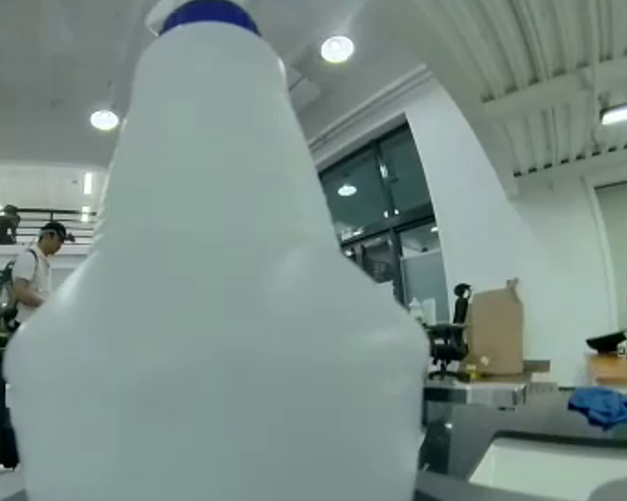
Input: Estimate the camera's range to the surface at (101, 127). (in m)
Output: around 4.04 m
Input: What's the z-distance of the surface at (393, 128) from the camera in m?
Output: around 5.51 m
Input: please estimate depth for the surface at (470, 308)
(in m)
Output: around 3.97 m
